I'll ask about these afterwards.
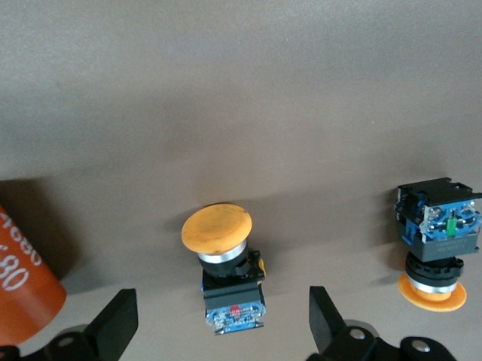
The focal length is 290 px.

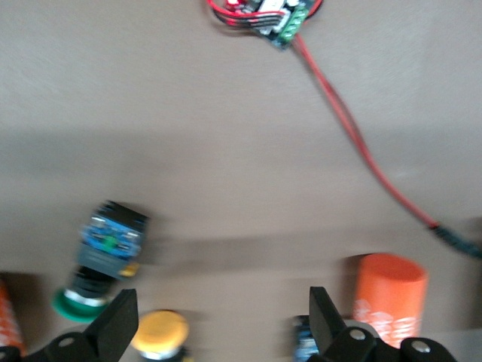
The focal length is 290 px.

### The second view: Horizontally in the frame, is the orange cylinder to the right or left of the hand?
right

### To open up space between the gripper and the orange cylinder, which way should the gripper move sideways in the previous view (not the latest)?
right

